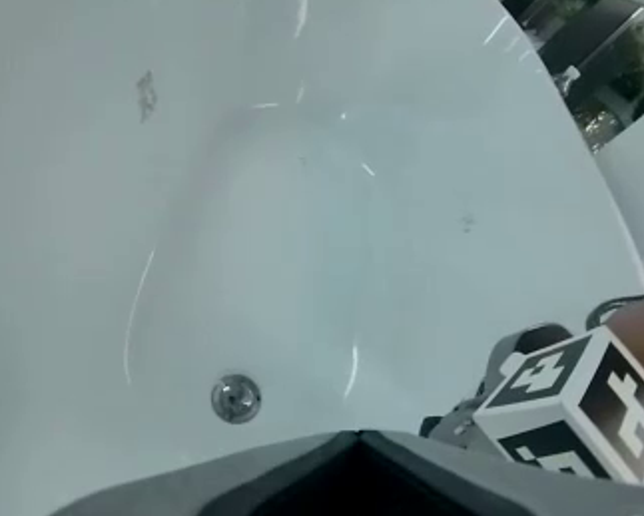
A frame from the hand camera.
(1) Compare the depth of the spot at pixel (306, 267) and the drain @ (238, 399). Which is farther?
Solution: the spot at pixel (306, 267)
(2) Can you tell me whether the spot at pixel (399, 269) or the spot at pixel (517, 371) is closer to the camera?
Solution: the spot at pixel (517, 371)
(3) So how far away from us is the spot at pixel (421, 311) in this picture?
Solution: approximately 45.2 cm
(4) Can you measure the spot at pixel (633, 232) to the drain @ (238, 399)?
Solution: approximately 58.8 cm
